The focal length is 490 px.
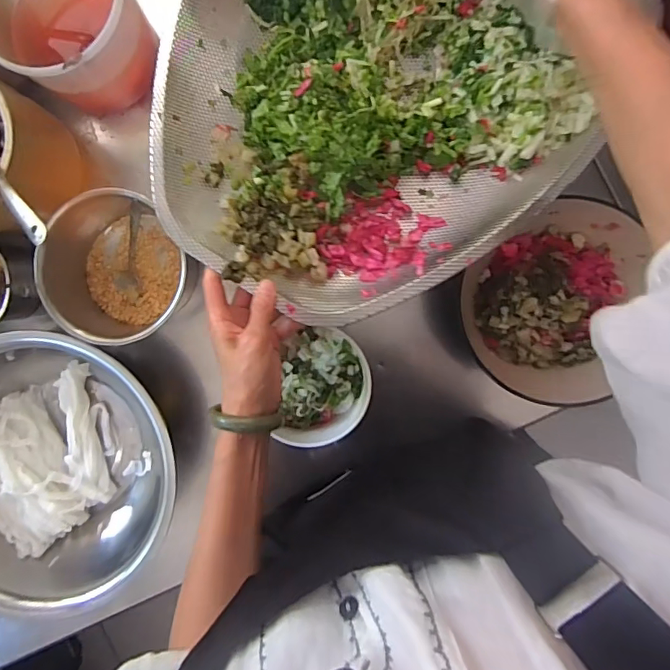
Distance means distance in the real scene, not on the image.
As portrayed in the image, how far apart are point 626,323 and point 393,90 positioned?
31.8 centimetres

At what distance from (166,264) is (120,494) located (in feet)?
0.967

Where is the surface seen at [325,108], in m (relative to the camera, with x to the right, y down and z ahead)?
(-0.011, -0.212, 0.440)

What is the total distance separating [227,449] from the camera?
41.0 centimetres

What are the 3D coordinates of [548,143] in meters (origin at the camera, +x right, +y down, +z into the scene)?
(0.190, -0.176, 0.461)

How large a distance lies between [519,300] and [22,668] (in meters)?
1.259

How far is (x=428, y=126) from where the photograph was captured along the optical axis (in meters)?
0.469

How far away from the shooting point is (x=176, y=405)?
661mm

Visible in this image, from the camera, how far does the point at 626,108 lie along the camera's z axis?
0.334 meters

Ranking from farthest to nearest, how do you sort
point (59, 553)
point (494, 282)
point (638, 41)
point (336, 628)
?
point (59, 553), point (494, 282), point (638, 41), point (336, 628)

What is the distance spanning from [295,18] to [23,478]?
0.594m

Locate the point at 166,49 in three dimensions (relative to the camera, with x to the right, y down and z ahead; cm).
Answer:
(-15.3, -25.9, 40.4)

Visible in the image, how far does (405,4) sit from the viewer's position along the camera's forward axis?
1.504 feet

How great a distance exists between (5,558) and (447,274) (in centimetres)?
59.8

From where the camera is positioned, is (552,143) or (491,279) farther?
(491,279)

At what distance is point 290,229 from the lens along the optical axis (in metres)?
0.449

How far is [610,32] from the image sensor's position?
1.081ft

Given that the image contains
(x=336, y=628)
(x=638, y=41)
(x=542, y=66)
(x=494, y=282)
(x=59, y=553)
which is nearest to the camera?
(x=336, y=628)

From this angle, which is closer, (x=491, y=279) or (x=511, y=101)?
(x=511, y=101)

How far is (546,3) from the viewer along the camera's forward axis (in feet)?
1.127

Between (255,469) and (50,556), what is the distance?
1.206 ft

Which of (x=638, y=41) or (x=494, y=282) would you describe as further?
(x=494, y=282)

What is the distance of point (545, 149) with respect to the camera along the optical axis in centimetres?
46.0
